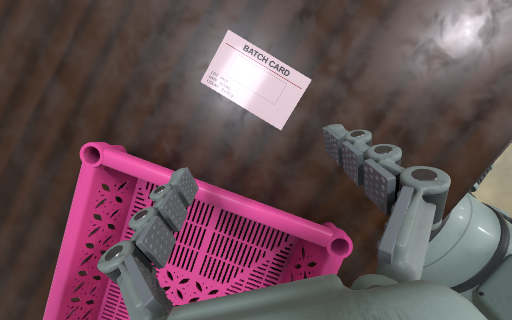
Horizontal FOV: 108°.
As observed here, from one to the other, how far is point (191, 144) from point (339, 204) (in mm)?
222

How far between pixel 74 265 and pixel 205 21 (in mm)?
349

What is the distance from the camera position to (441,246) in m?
0.392

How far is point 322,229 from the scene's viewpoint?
0.674ft

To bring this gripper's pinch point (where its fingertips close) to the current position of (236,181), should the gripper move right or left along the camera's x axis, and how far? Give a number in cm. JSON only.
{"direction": "left", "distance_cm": 2.8}

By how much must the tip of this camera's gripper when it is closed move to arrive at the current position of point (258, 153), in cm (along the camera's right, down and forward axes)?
(0.3, -1.0, 10.9)

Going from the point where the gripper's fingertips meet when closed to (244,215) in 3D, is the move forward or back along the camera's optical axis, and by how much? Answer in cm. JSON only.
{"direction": "forward", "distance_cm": 5.6}

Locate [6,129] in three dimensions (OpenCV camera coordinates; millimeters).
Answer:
(-368, -45, 276)

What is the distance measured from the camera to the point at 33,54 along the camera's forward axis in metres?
0.263

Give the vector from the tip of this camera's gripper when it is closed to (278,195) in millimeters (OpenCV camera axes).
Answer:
(31, 49, 113)

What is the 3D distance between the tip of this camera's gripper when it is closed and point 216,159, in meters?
0.126

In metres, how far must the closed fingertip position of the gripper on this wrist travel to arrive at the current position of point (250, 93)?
0.136

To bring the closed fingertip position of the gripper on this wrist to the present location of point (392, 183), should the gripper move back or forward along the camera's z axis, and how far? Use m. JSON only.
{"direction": "back", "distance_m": 0.071}

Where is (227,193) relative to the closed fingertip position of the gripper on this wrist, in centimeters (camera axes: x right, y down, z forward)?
(-3.2, 3.6, 6.0)

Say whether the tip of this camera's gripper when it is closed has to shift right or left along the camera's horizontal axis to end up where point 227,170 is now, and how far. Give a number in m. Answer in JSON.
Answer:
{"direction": "left", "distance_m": 0.041}

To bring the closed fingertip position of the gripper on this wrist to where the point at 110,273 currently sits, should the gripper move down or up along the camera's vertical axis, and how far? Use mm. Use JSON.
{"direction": "down", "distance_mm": 49}

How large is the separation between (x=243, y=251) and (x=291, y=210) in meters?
0.093

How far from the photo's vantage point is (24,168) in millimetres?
281

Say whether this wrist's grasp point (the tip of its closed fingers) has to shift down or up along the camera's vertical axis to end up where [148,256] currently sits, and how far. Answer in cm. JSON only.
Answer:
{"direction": "down", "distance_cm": 4.8}

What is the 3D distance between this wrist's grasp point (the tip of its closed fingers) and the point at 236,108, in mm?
129
